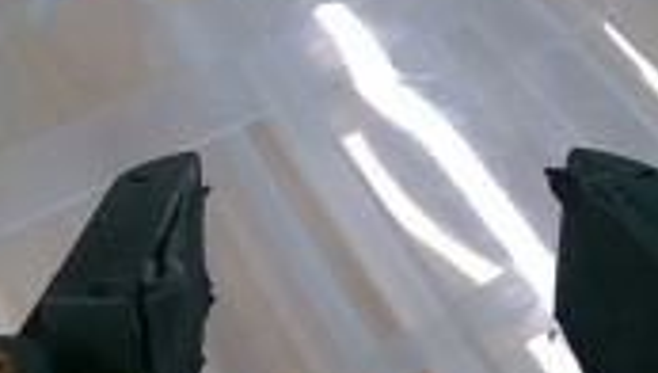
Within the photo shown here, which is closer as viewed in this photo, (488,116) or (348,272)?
(348,272)

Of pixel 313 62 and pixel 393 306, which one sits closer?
pixel 393 306

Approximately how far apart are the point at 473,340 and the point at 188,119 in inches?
6.37

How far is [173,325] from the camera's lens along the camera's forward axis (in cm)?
7.8

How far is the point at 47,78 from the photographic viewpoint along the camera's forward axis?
1.302 feet

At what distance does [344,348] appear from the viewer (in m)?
0.319

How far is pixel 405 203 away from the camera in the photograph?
35.1 cm

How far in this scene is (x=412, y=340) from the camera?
319mm

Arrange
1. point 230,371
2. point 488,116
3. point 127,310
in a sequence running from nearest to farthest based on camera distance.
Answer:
point 127,310
point 230,371
point 488,116

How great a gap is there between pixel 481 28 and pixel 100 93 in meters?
0.186

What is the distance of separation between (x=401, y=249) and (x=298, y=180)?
0.056 meters

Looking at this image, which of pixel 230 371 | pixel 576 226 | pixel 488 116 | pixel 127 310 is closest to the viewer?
pixel 127 310

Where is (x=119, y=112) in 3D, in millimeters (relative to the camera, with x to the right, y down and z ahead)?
(-98, -35, 384)

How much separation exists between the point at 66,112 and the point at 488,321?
214 millimetres

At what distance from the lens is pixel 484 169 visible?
0.359 metres

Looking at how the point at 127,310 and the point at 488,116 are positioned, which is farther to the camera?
the point at 488,116

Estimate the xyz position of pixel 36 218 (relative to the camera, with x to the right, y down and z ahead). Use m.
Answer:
(-0.126, 0.014, 0.355)

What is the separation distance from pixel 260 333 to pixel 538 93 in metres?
0.167

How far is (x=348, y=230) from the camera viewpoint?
1.132 ft

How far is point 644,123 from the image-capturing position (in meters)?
0.369

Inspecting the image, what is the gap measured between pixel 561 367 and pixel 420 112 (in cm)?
12.8

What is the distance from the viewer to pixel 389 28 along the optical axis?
1.322 feet

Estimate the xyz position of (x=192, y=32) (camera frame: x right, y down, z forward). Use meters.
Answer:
(-0.068, -0.077, 0.409)
